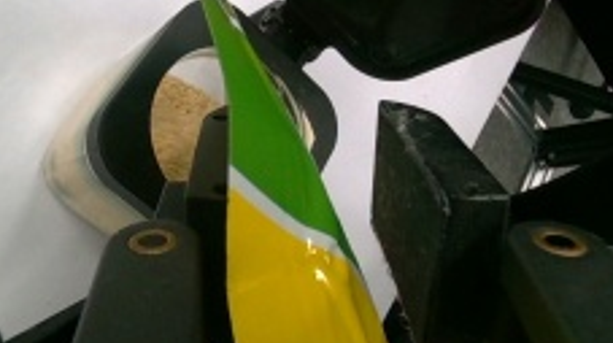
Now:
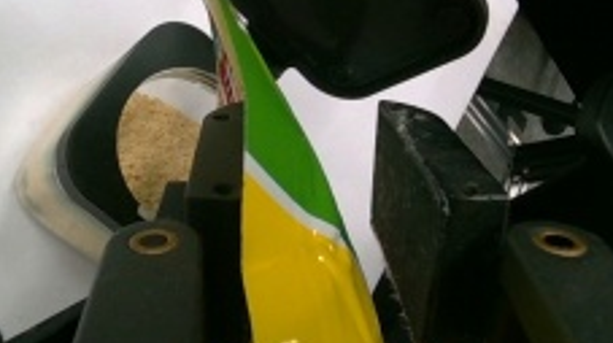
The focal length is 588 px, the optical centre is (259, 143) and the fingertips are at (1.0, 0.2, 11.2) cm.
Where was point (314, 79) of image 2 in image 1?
[354, 60]
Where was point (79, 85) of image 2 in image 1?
[110, 63]
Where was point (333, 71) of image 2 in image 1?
[374, 51]
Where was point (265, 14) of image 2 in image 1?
out of view
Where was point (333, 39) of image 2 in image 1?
[373, 17]
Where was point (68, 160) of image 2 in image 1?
[99, 143]
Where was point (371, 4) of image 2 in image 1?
out of view
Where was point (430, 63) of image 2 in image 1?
[485, 41]
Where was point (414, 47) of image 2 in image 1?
[466, 24]
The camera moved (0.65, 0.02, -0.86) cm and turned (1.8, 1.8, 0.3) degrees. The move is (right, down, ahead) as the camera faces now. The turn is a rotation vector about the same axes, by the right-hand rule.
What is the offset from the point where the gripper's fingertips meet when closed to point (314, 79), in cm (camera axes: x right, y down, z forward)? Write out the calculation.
Match in image 1: (354, 60)
Lens distortion: small
With the camera's turn undone = (354, 60) rotated by (-1.8, -1.8, -0.3) degrees = (334, 79)
Disparity in x = 334 − 314 = 20 px
Pixels from centre = 334 − 259 = 75 px
Depth = (focal length × move right − pixels from centre × move ahead) ÷ disparity = (588 × 0.65 − 75 × (-0.86)) ÷ 20 = (382.2 − (-64.5)) ÷ 20 = 446.7 ÷ 20 = 22.3 cm
Right of the camera = (x − centre x) × depth ÷ focal length = (314 − 259) × 22.3 ÷ 588 = 2.1 cm
Down from the camera = (y − centre y) × depth ÷ focal length = (79 − 143) × 22.3 ÷ 588 = -2.4 cm
From the fingertips = (right, down, depth) − fingertips = (2.1, -2.4, 22.3) − (1.0, 0.2, 11.2) = (1.1, -2.6, 11.1) cm
If I closed now, would that point be between the fingertips? no
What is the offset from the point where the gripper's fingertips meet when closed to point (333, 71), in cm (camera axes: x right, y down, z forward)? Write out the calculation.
Match in image 1: (374, 51)
Lens distortion: small
With the camera's turn undone = (374, 51) rotated by (-1.8, -1.8, -0.3) degrees = (354, 70)
Disparity in x = 354 − 333 = 21 px
Pixels from centre = 354 − 259 = 95 px
Depth = (focal length × move right − pixels from centre × move ahead) ÷ disparity = (588 × 0.65 − 95 × (-0.86)) ÷ 21 = (382.2 − (-81.7)) ÷ 21 = 463.9 ÷ 21 = 22.1 cm
Right of the camera = (x − centre x) × depth ÷ focal length = (333 − 259) × 22.1 ÷ 588 = 2.8 cm
Down from the camera = (y − centre y) × depth ÷ focal length = (71 − 143) × 22.1 ÷ 588 = -2.7 cm
From the fingertips = (right, down, depth) − fingertips = (2.8, -2.7, 22.1) − (1.0, 0.2, 11.2) = (1.8, -2.9, 10.9) cm
If I closed now, would that point be between the fingertips? no
